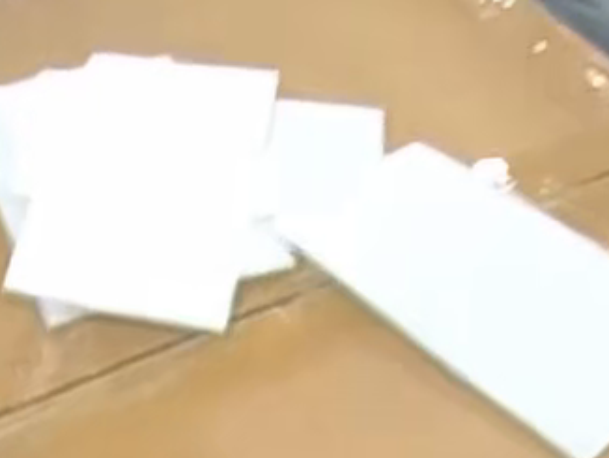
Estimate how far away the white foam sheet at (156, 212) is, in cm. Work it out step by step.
Edges: (174, 60), (126, 318)
Physical span ≈ 10.1 cm
Span in the image = √((174 − 126)² + (318 − 60)²) = 262 px
Focal length ≈ 1330 px
Depth = focal length × physical span / span in the image = 1330 × 10.1 / 262 = 51.3 cm
